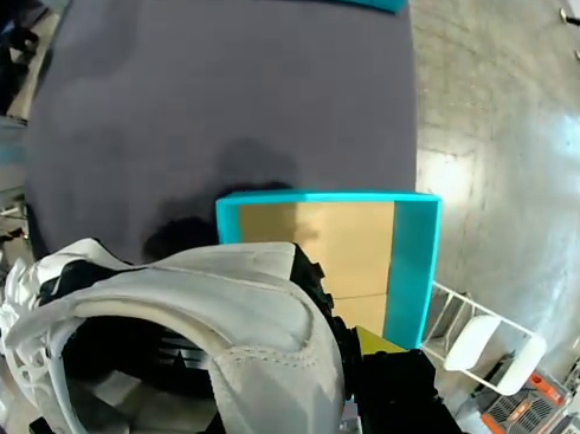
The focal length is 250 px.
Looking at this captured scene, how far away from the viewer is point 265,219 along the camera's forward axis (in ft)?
1.413

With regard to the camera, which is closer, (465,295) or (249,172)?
(249,172)

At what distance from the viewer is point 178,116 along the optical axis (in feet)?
1.284

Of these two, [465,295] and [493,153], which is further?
[465,295]

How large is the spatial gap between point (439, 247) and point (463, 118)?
2.820 ft

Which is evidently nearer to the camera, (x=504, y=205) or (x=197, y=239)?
(x=197, y=239)

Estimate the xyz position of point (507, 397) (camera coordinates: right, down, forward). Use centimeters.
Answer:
(214.6, 187.4, 128.3)

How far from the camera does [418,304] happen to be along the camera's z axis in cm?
35.3

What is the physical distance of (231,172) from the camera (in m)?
0.417

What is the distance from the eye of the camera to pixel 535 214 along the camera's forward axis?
1390 millimetres

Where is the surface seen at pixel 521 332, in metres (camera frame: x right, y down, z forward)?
(2.687, 1.360, 1.742)

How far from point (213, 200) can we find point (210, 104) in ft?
0.556

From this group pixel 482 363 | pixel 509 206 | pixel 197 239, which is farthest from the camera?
pixel 482 363

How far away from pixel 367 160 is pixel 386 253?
185 millimetres

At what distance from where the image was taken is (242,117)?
1.319 ft

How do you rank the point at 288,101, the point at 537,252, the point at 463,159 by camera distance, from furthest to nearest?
the point at 537,252 → the point at 463,159 → the point at 288,101

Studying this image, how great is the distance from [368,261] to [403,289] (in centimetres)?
8.6

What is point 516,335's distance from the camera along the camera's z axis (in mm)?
1736

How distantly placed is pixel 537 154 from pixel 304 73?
7.424 ft

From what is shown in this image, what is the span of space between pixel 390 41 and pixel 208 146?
0.405m

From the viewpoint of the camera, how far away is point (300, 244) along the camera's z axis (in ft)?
1.455

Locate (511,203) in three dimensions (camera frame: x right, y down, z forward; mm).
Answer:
(1669, -143, 1345)

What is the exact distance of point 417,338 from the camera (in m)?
0.349
